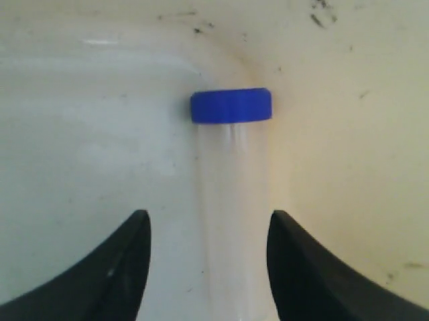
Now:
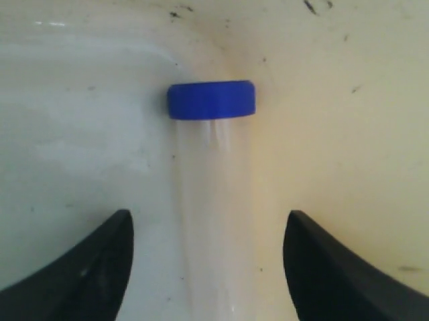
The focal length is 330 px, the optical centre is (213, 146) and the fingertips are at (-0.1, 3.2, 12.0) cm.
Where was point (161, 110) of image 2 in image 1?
[184, 115]
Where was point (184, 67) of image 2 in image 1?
[206, 77]
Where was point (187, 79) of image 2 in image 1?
[209, 88]
